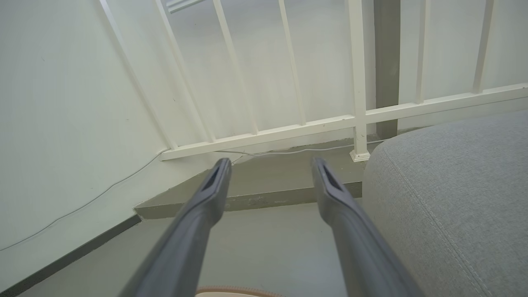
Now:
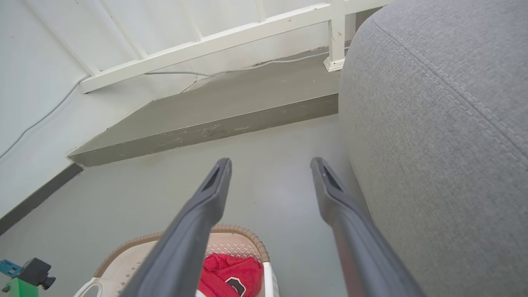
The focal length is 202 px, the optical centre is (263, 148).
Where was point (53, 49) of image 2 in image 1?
[151, 129]
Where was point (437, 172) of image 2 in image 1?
[418, 255]
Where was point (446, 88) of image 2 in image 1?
[421, 206]
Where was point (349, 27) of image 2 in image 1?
[370, 130]
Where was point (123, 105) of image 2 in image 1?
[185, 171]
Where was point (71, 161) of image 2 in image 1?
[135, 212]
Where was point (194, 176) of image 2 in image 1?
[238, 240]
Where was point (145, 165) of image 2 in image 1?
hidden
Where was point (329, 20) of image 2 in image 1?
[354, 127]
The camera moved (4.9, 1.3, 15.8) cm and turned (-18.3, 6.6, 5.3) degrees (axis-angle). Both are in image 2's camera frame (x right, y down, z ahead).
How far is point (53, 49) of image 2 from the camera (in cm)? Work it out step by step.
Match in image 1: (151, 129)
Lens distortion: too large to triangulate
Depth ~ 57.9 cm
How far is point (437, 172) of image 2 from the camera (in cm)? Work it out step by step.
Match in image 1: (418, 255)
Lens distortion: small
Corrected for the turn = (418, 255) rotated by (18.3, -6.6, -5.3) degrees = (377, 167)
Shift in x = 377 - 437 = -60 px
Pixels from centre = 377 - 263 = 114 px
Depth = (focal length * move right - pixels from centre * move ahead) / shift = (202 * 4.9 - 114 * 15.8) / (-60) = (989.8 - 1801.2) / (-60) = -811.4 / (-60) = 13.5 cm
